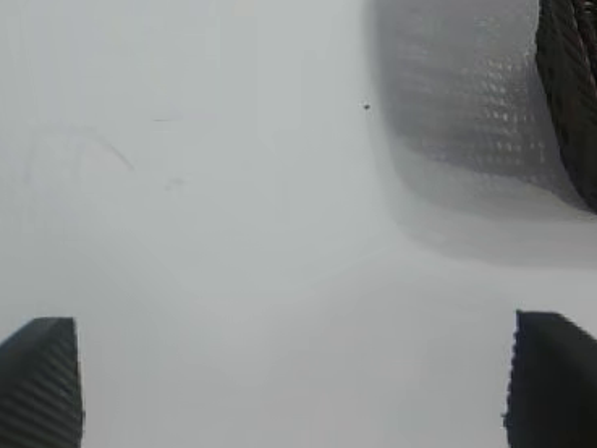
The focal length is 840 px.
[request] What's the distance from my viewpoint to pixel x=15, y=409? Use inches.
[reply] I'd estimate 3.8 in.
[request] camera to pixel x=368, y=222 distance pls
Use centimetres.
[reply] Approximately 42.5 cm.
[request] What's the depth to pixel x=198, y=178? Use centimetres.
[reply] Approximately 43.3 cm.
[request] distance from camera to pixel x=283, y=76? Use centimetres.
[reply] 47.9 cm.
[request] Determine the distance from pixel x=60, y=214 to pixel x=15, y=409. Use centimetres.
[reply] Estimated: 33.2 cm.
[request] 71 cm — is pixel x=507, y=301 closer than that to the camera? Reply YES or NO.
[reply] YES
